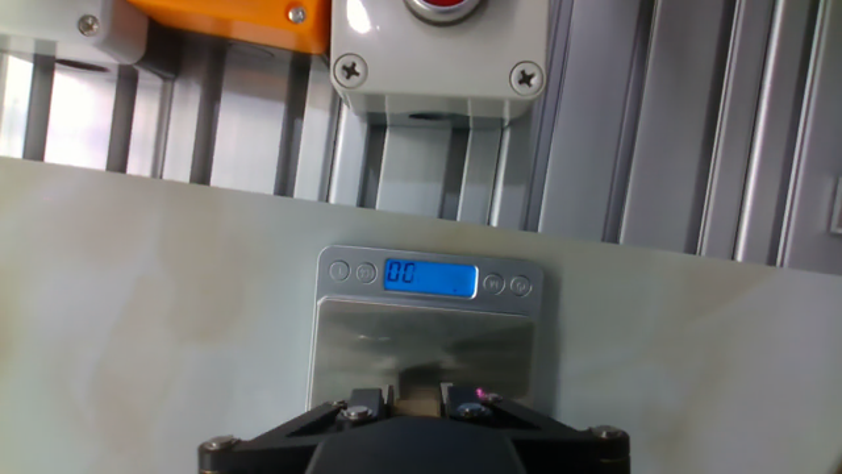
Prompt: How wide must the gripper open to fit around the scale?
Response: About 6.1 centimeters.

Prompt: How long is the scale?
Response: My estimate is 10.0 centimeters.

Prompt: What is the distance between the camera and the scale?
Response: It's roughly 26.9 centimeters from the lens.

